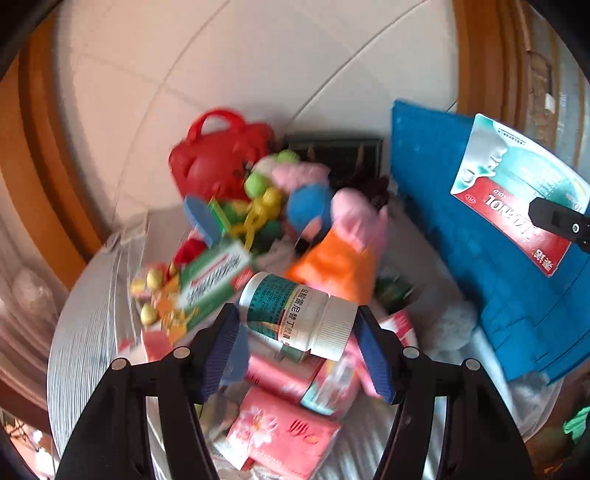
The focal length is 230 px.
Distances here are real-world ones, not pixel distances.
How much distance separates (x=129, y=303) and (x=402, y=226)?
2.059ft

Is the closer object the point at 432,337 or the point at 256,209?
the point at 432,337

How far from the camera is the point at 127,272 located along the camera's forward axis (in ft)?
1.544

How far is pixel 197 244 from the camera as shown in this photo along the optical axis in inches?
15.53

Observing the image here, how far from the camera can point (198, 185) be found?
1.749 ft

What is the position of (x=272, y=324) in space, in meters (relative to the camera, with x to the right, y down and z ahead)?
(-0.010, 0.037, 0.107)

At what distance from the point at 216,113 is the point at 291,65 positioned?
10.91 inches

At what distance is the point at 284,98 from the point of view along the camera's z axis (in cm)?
59.4

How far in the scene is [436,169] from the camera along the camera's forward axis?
0.347 meters

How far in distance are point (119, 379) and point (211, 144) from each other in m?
0.550

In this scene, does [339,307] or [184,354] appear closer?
[184,354]

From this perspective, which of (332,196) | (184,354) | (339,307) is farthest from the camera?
(332,196)

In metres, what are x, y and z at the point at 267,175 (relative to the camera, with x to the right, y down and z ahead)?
(-0.050, -0.143, 0.432)

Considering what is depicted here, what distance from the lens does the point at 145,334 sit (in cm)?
21.6

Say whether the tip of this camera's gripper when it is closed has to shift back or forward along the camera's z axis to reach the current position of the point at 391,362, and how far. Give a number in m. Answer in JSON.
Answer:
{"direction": "back", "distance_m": 0.060}

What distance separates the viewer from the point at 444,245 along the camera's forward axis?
367mm

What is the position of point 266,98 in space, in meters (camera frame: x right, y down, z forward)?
(-0.084, -0.465, 0.592)

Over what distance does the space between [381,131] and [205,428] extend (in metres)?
0.862

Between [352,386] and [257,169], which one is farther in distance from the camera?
[257,169]

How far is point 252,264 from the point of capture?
24.9 cm

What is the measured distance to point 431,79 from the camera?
49.9 cm

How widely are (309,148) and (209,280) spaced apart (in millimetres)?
447

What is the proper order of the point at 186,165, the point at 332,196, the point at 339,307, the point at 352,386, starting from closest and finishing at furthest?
the point at 339,307, the point at 352,386, the point at 332,196, the point at 186,165

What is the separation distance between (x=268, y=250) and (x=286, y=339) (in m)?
0.265

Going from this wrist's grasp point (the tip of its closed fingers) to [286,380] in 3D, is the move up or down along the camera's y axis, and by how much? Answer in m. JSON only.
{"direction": "down", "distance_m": 0.107}

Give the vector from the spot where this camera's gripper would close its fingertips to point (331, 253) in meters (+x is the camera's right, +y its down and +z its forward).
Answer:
(0.044, -0.029, 0.127)

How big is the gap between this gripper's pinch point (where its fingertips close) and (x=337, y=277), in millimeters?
123
